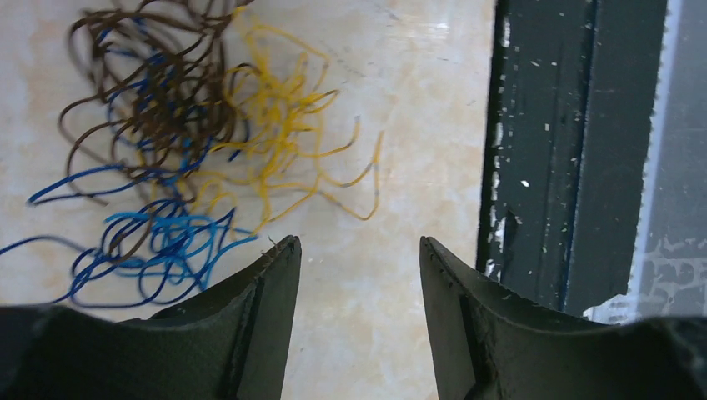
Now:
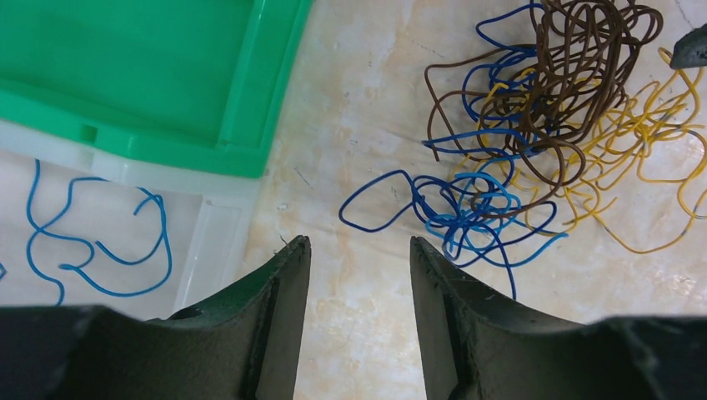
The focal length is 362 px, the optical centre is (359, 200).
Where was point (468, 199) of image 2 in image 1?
[185, 224]
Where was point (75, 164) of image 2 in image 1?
out of view
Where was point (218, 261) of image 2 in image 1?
out of view
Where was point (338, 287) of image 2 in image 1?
hidden
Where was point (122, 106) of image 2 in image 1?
out of view
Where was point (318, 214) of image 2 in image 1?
[28, 295]
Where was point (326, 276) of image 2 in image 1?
hidden
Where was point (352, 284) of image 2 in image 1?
hidden
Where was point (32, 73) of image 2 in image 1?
out of view
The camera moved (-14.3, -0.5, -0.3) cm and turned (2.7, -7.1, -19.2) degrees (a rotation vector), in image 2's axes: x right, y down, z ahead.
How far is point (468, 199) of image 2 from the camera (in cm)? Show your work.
Match in image 1: (185, 224)
Lens distortion: small
With the camera's turn undone = (185, 224) rotated by (-2.7, 7.1, 19.2) degrees = (235, 191)
Disparity in x = 235 - 468 = -233 px
Pixels from centre = 235 - 359 = -124 px
Depth = (focal length * move right - pixels from centre * move ahead) / disparity = (362 * (-14.3) - (-124) * (-0.3)) / (-233) = (-5176.6 - 37.2) / (-233) = -5213.8 / (-233) = 22.4 cm
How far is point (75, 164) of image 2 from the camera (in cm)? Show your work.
Match in image 1: out of view, so can't triangulate
Depth by eye ≈ 13.9 cm
